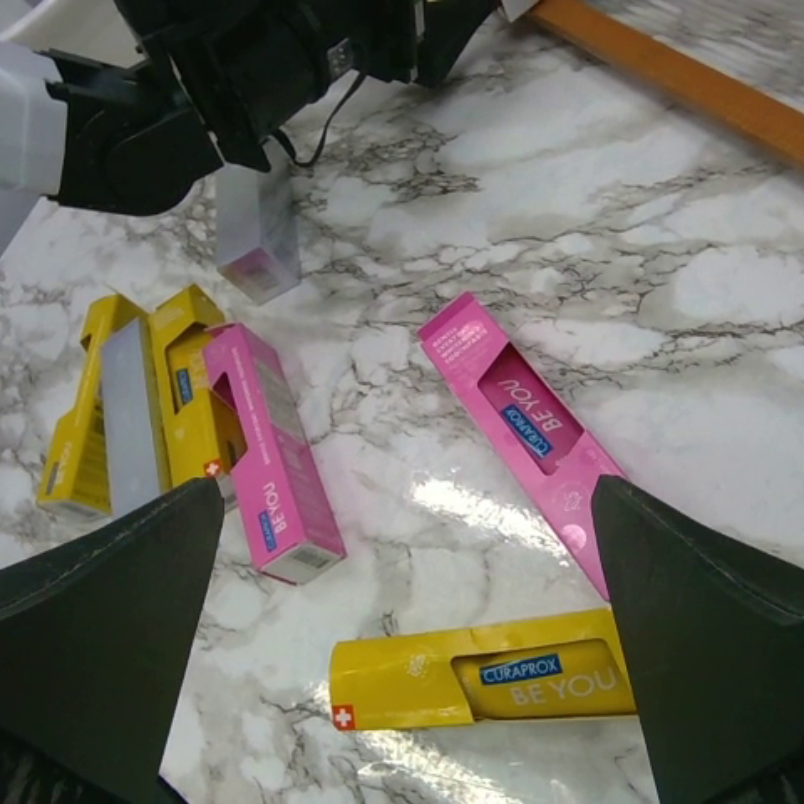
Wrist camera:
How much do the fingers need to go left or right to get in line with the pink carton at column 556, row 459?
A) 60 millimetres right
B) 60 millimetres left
A)

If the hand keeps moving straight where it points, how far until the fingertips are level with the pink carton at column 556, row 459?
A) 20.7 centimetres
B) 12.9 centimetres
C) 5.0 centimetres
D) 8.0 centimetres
D)

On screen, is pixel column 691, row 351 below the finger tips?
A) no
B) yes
A)

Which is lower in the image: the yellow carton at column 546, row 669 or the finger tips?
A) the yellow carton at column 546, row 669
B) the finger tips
A)

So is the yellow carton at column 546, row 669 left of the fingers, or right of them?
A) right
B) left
A)

